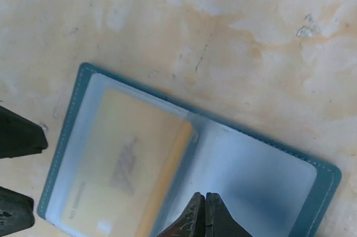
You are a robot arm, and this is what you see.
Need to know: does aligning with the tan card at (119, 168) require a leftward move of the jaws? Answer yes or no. yes
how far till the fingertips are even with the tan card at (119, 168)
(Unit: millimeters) approximately 28 millimeters
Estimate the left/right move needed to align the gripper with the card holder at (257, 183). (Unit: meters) 0.025 meters right
